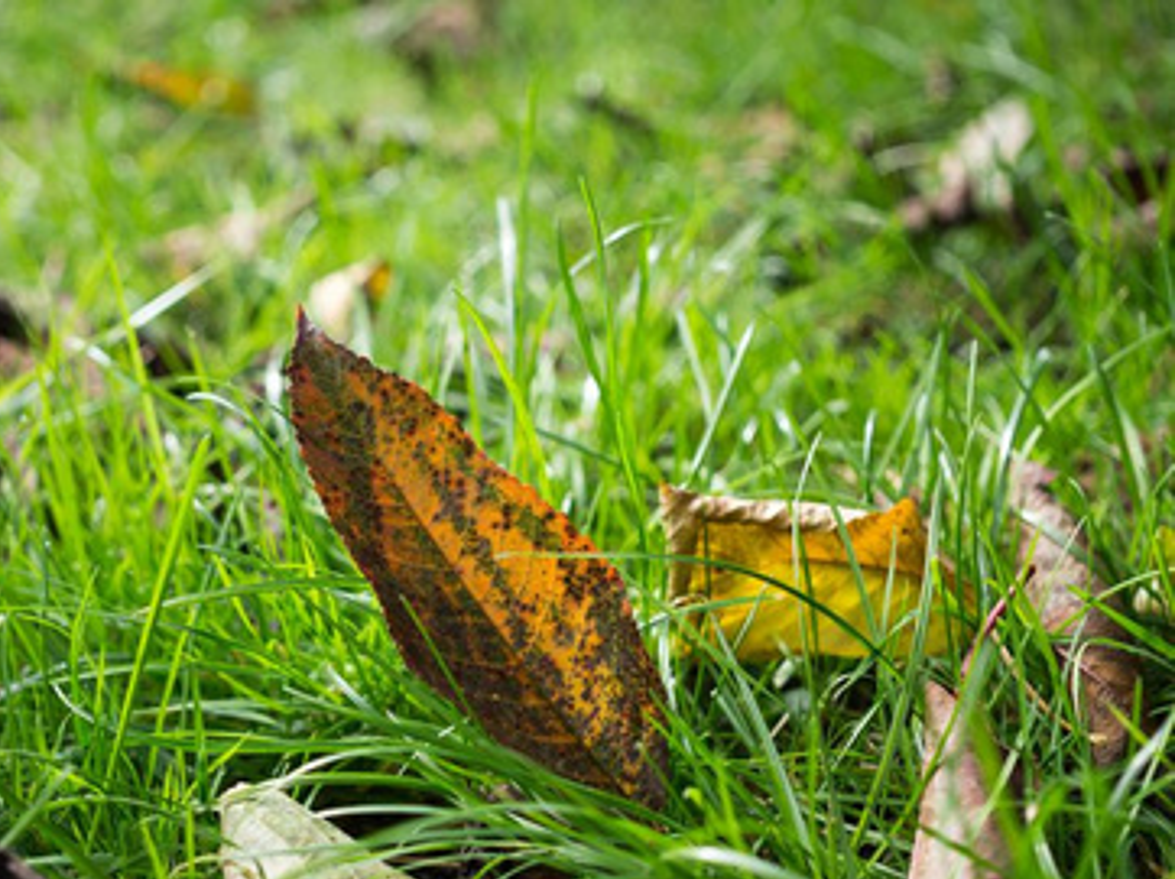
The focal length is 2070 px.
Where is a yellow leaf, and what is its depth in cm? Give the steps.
Position in the image: (803, 575)
Endpoints: (670, 546), (955, 621)
Size in pixels = sqrt((955 - 670)^2 + (621 - 546)^2) = 295 px
Physical size ≈ 4.9 cm
Distance = focal length * physical size / size in pixels = 2070 * 4.9 / 295 = 34.4 cm
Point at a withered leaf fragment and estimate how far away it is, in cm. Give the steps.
Position in the image: (478, 572)
Endpoints: (296, 345), (660, 799)
Size in pixels = sqrt((660 - 296)^2 + (799 - 345)^2) = 582 px
Physical size ≈ 8.7 cm
Distance = focal length * physical size / size in pixels = 2070 * 8.7 / 582 = 30.9 cm
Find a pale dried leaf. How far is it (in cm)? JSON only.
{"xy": [319, 861], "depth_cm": 28.6}
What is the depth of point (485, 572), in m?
0.310
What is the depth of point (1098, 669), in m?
0.323
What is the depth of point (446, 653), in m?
0.312
